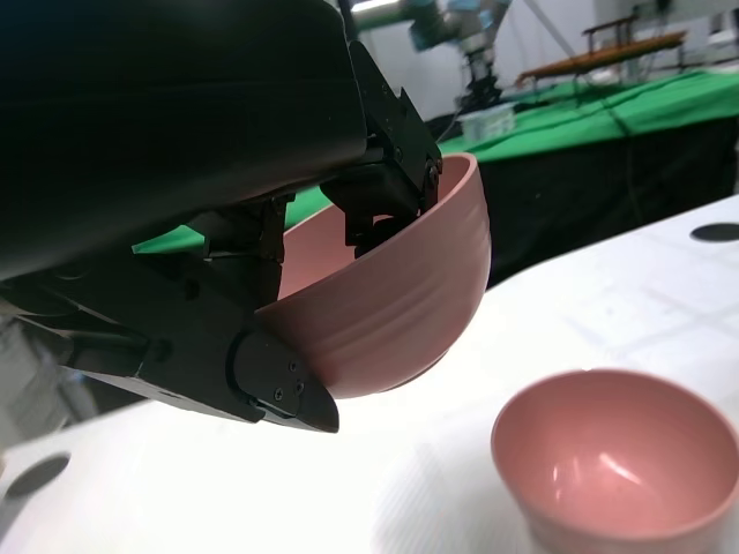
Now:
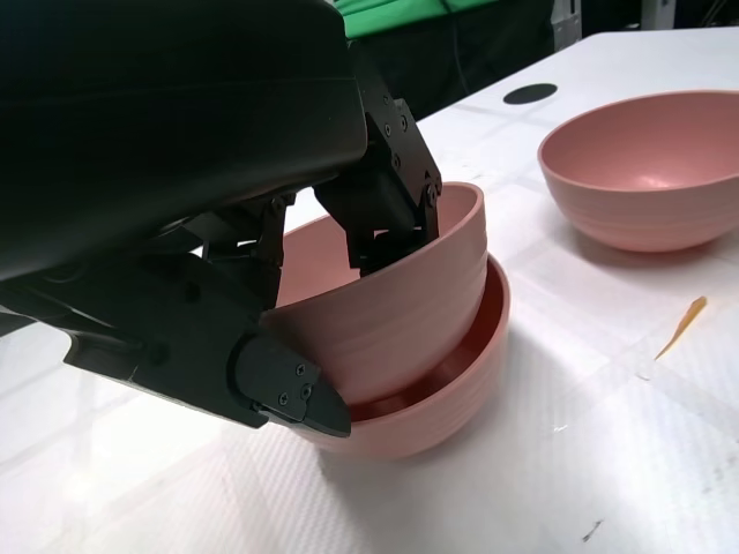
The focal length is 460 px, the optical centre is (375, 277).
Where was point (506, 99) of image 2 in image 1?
[693, 235]
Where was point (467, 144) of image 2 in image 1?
[653, 277]
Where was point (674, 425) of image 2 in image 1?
out of view
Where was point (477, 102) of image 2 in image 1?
[661, 232]
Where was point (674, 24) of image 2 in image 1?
out of view
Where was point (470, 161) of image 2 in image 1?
[658, 295]
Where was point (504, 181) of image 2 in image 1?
[698, 323]
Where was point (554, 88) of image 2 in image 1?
out of view
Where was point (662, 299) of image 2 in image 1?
out of view
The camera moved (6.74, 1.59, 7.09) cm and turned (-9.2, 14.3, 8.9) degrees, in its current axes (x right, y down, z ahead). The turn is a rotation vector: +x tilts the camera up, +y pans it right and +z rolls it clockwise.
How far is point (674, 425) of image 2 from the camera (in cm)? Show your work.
Match in image 1: out of view, so can't triangulate
Depth ≈ 18.1 cm
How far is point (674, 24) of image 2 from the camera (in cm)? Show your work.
Match in image 1: out of view, so can't triangulate
Depth ≈ 114.7 cm
